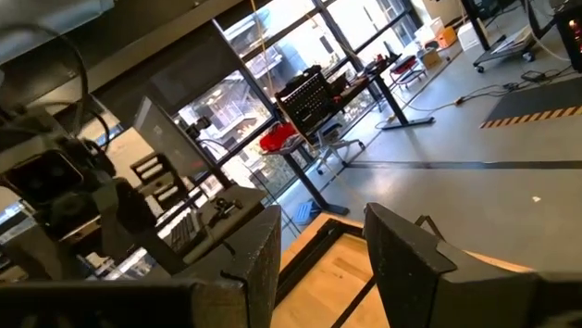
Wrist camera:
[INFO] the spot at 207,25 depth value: 363.0 centimetres.
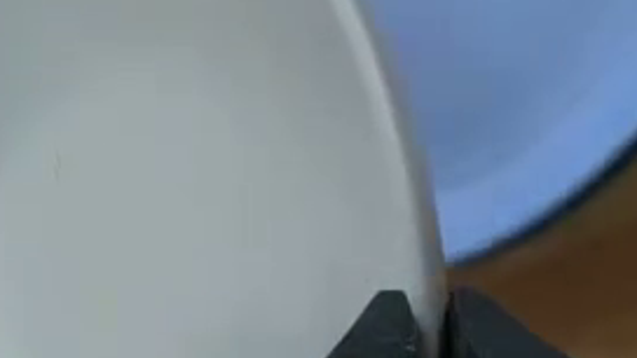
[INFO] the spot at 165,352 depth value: 15.3 centimetres.
